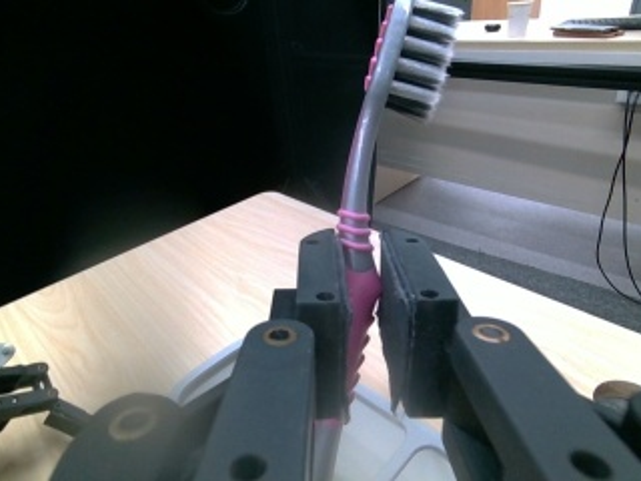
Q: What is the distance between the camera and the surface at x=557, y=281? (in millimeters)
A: The depth is 1569 millimeters.
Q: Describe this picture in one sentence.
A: A dark robot gripper holds a pink and grey toothbrush upright above a light wooden table, with a pale tray below it and another desk in the background.
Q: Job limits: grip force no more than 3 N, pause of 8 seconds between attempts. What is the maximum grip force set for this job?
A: 3 N
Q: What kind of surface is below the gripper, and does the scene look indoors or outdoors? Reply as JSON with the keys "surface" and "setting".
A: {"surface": "light wooden table", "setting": "indoors"}
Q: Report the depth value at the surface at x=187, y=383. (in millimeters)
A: The surface at x=187, y=383 sits about 228 millimeters away.
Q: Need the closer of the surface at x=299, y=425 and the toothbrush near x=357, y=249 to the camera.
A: The nearer one is the surface at x=299, y=425.
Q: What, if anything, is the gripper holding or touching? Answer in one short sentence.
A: The gripper is holding a pink and grey toothbrush.
